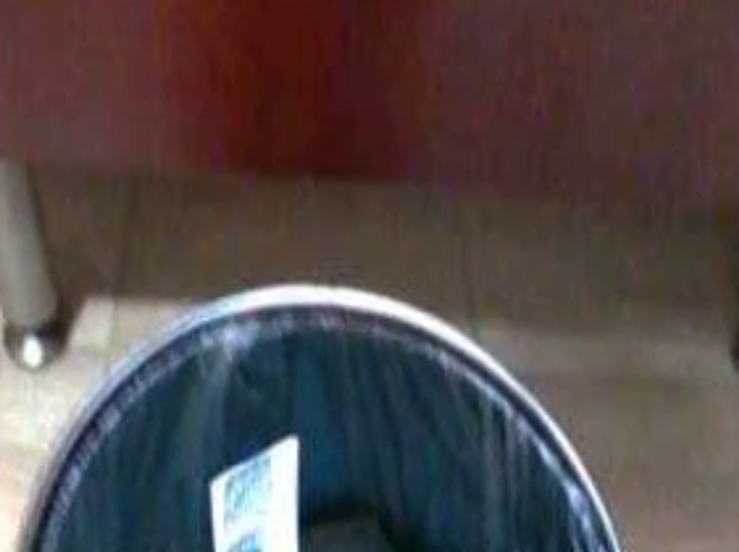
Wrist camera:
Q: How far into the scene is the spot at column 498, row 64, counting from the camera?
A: Approximately 50.6cm.
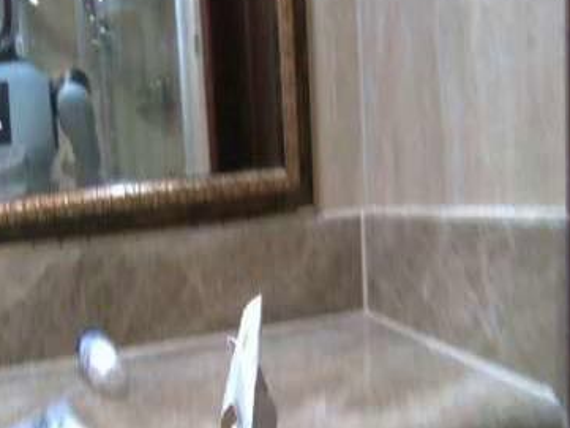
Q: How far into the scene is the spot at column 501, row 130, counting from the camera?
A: Approximately 56.3cm.
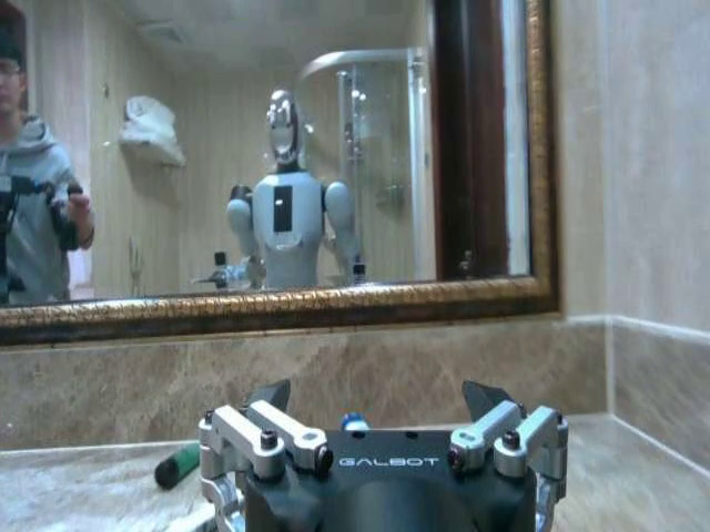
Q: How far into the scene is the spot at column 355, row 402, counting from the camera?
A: Approximately 58.7cm.
